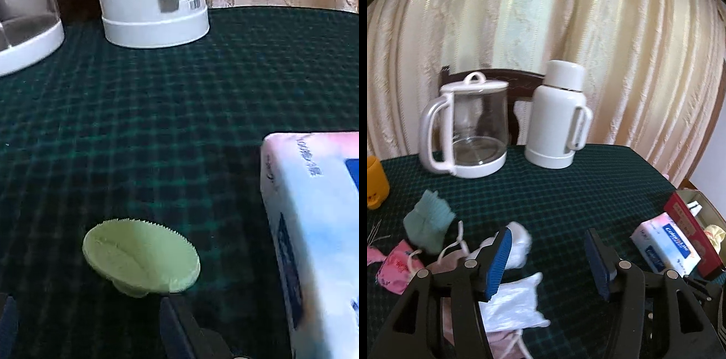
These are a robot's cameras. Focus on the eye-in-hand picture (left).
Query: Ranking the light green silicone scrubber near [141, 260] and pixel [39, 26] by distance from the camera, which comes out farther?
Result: Farther: pixel [39, 26]
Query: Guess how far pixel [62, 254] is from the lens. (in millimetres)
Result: About 172 mm.
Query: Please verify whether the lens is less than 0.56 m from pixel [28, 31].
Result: Yes
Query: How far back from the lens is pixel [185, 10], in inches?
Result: Roughly 13.1 in from the viewpoint.
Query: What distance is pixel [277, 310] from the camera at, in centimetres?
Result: It's roughly 14.8 cm from the lens.
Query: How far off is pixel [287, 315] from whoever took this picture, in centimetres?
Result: It's about 14.4 cm away.
